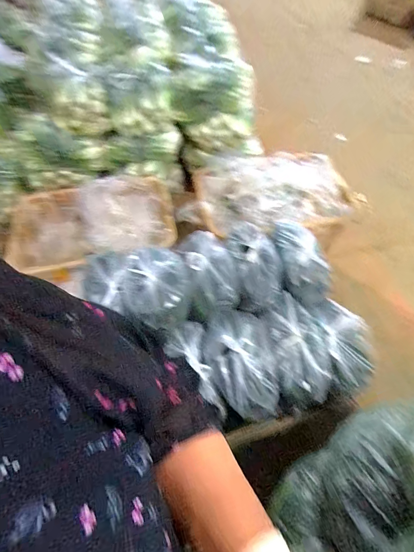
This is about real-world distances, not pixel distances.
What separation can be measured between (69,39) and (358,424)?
1.79m

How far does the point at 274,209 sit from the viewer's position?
1.37 metres

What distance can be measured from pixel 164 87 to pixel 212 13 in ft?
1.92

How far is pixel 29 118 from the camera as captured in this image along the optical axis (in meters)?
1.41

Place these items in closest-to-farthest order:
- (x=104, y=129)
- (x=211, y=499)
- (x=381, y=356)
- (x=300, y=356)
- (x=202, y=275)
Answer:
(x=211, y=499)
(x=300, y=356)
(x=202, y=275)
(x=381, y=356)
(x=104, y=129)

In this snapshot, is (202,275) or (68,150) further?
(68,150)

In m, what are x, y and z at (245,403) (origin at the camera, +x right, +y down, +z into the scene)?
(0.114, 0.376, 0.901)

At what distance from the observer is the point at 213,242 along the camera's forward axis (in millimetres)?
1088

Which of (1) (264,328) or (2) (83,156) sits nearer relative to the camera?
(1) (264,328)

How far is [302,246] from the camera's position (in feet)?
3.60

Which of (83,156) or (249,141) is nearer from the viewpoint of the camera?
(83,156)

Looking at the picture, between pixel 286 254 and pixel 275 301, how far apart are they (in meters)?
0.18

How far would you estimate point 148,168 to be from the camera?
160.8 cm

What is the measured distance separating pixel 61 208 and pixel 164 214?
49.2 cm

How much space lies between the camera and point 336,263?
166.1cm

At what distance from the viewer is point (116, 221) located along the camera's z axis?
53.10 inches

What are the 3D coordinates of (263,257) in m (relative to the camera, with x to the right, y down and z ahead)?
(0.206, -0.066, 1.104)

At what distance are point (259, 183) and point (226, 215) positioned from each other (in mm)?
210

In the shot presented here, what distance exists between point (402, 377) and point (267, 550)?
1.27m

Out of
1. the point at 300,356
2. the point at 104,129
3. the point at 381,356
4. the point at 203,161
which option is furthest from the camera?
the point at 203,161

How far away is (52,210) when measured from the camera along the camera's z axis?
1425 mm

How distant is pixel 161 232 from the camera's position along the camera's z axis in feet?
4.28

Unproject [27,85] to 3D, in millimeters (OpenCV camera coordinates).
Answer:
(-769, -818, 1307)
